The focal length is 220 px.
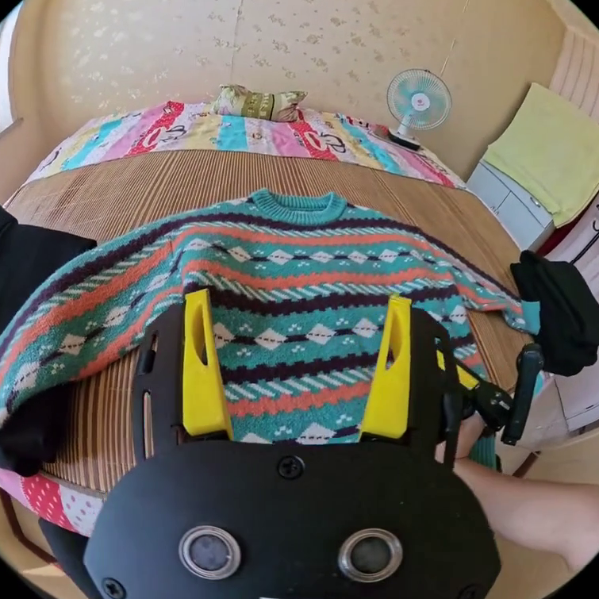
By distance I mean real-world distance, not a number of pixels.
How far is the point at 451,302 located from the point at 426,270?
102 millimetres

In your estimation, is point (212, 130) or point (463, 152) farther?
point (463, 152)

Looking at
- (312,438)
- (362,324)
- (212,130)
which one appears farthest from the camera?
(212,130)

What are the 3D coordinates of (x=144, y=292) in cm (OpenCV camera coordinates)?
(-28.5, -1.2, 35.7)

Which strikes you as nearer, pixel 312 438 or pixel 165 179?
pixel 312 438

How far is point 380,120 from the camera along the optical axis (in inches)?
57.09

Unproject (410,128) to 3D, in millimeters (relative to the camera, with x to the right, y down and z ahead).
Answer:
(841, -1285, 1276)

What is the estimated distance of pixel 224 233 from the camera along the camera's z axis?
0.448m

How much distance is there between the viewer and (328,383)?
0.344 m

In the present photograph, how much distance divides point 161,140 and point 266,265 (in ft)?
3.042

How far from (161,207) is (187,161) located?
0.299 m

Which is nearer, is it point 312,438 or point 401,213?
point 312,438

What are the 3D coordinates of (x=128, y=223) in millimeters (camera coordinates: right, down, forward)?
(-445, -194, 463)

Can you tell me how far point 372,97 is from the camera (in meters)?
1.276

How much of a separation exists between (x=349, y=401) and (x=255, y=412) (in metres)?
0.148

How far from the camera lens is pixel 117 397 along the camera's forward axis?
27.0cm

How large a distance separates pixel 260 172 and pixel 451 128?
6.834ft

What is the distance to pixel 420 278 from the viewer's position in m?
0.490

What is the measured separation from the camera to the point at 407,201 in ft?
2.586

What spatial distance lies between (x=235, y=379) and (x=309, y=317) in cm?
16.9

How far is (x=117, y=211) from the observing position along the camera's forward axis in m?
0.478

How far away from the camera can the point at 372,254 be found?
21.25 inches

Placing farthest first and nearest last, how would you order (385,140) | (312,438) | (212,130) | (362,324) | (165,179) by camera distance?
1. (385,140)
2. (212,130)
3. (165,179)
4. (362,324)
5. (312,438)
